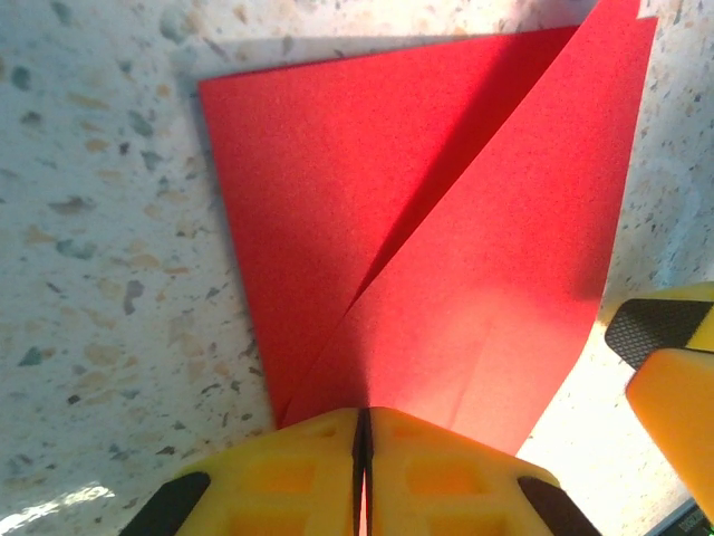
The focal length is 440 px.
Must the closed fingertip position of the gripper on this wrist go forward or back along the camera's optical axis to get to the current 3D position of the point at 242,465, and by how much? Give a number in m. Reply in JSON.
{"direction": "back", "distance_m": 0.028}

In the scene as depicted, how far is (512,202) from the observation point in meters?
0.089

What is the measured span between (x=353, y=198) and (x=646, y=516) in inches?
13.45

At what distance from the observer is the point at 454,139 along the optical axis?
7.4 centimetres

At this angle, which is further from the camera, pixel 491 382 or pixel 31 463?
pixel 491 382

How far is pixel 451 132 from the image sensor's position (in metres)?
0.074

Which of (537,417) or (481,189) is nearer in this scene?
(481,189)

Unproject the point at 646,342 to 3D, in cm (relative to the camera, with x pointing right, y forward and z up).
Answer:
(8.3, 12.3, -2.1)

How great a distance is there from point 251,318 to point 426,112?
43 millimetres

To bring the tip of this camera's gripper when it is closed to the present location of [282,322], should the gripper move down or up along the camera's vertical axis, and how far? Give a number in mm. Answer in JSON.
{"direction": "up", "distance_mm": 25}

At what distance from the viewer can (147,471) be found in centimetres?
7.1

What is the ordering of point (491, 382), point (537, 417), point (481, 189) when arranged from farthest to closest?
point (537, 417) → point (491, 382) → point (481, 189)

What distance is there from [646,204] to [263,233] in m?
0.109

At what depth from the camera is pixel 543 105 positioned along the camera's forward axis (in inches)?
3.23

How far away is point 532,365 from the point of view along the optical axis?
12.1 centimetres

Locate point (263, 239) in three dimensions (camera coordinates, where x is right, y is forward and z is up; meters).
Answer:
(-0.014, 0.064, 0.004)

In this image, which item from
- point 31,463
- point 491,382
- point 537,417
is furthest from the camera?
point 537,417

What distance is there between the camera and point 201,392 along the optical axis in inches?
2.76

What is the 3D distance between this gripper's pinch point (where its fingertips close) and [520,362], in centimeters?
5.0

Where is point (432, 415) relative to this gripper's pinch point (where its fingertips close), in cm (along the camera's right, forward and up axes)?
(1.7, 1.2, -0.2)

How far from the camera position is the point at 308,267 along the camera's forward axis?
70 mm

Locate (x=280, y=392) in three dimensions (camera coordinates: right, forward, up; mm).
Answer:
(-14, 78, -22)

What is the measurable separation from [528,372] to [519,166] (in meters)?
0.063

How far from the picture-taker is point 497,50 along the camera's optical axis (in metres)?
0.071

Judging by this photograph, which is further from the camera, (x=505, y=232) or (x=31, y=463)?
(x=505, y=232)

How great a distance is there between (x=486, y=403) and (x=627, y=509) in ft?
0.694

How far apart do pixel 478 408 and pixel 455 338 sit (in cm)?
2.9
